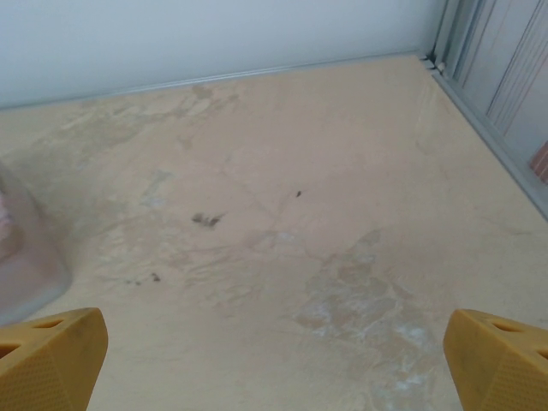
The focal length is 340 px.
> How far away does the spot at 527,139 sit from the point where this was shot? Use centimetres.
The spot at 527,139 sits about 40.4 cm away.
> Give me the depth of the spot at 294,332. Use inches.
It's about 10.4 in away.
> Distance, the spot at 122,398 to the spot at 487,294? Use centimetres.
roughly 29.2 cm
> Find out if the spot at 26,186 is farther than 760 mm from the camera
No
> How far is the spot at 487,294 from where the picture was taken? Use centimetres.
It's roughly 26.9 cm from the lens.
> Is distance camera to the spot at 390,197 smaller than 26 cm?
No
